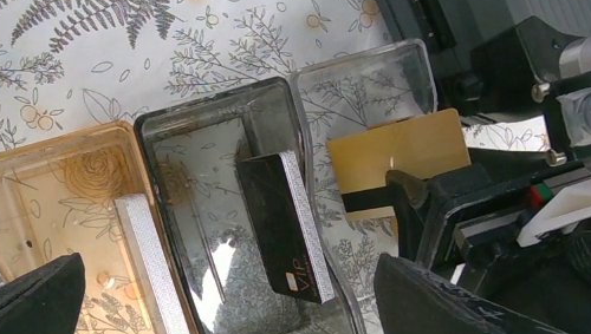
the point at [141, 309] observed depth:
29.5 centimeters
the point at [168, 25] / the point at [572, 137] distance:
22.6 centimeters
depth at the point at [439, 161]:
28.9 centimeters
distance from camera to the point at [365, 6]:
34.8 centimeters
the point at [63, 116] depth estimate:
28.3 centimeters
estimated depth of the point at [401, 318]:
12.9 centimeters
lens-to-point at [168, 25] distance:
30.5 centimeters
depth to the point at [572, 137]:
16.4 centimeters
